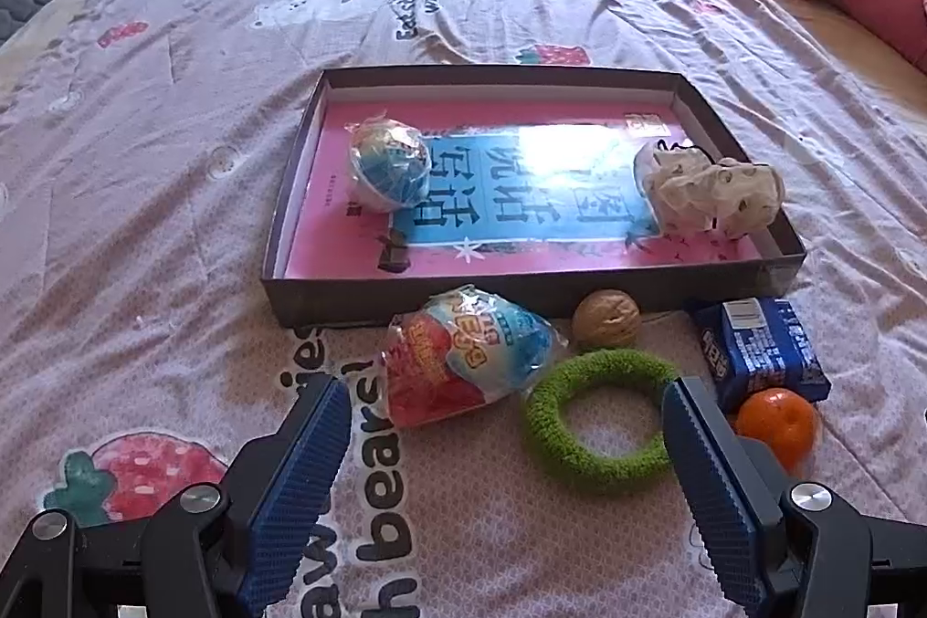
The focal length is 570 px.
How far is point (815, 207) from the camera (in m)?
0.384
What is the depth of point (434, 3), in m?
0.575
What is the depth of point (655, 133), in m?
0.429
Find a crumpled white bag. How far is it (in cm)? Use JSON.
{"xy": [709, 180], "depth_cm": 30.4}
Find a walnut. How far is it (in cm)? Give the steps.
Location: (605, 315)
Edge pixels: (571, 323), (641, 316)
Size in the image = sqrt((641 - 571)^2 + (323 - 316)^2) = 70 px
Real size ≈ 3.5 cm
Distance = focal length * real size / size in the image = 570 * 3.5 / 70 = 28.5 cm
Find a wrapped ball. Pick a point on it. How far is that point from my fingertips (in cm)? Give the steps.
Where the fingertips would meet: pixel (510, 383), depth ≈ 13.1 cm
Wrapped ball: pixel (390, 162), depth ≈ 30.3 cm
Forward = object depth - fingertip depth = 30.3 - 13.1 = 17.2 cm
Right of the fingertips ≈ -6.6 cm
Down from the fingertips ≈ -7.5 cm
Straight-line distance = sqrt(forward^2 + right^2 + down^2) = sqrt(17.2^2 + (-6.6)^2 + (-7.5)^2) = 19.9 cm
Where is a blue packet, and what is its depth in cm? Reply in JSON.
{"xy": [763, 346], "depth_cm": 26.0}
